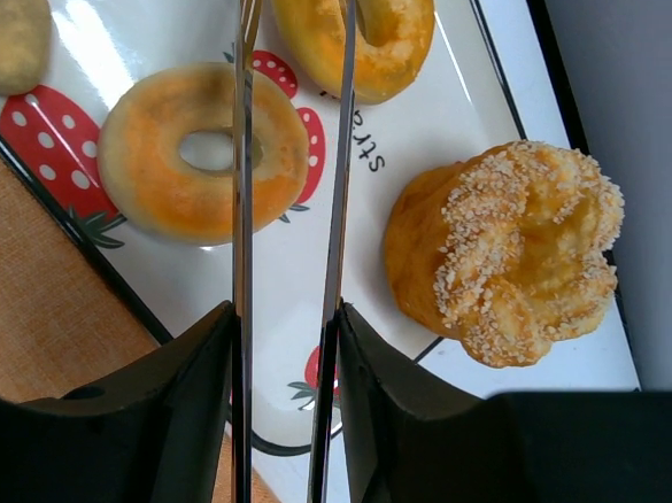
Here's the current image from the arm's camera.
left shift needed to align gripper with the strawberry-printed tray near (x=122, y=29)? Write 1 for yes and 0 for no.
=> 1
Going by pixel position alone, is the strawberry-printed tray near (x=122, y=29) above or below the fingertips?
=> above
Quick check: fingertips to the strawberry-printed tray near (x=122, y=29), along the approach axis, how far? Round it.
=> 13 cm
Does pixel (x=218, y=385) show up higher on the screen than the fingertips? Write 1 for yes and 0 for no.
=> 0
